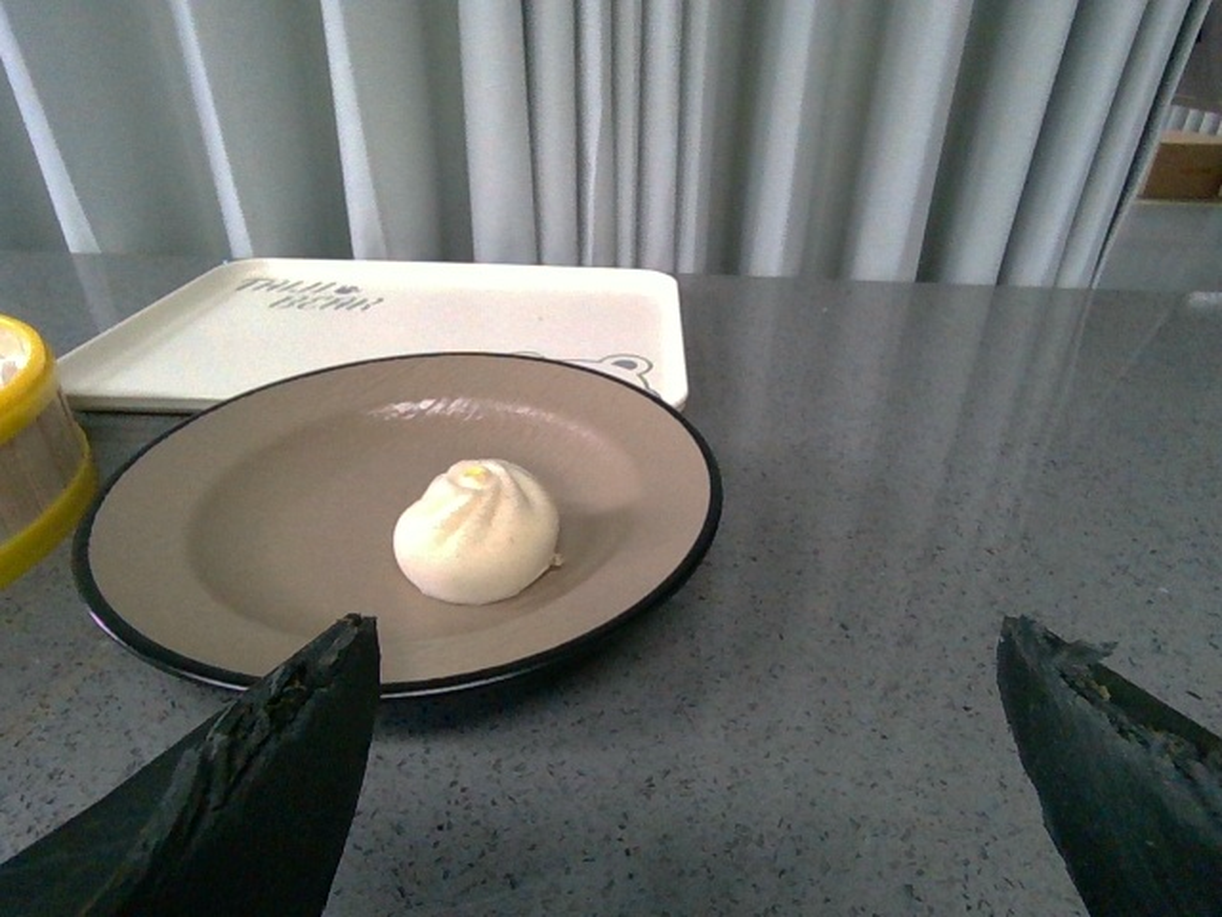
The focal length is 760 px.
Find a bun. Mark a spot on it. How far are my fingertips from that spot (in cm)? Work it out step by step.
Where the fingertips would meet: pixel (671, 638), depth ≈ 10.0 cm
Bun: pixel (478, 532), depth ≈ 24.6 cm
Forward = object depth − fingertip depth = 24.6 − 10.0 = 14.6 cm
Right of the fingertips ≈ -5.1 cm
Down from the fingertips ≈ -0.2 cm
Total distance = √(forward² + right² + down²) = √(14.6² + (-5.1)² + (-0.2)²) = 15.5 cm
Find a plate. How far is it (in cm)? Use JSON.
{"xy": [230, 518], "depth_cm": 28.9}
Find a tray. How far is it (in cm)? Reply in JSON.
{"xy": [442, 318], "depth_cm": 57.3}
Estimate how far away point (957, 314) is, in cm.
61.6
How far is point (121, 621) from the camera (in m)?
0.21
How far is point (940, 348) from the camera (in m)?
0.55
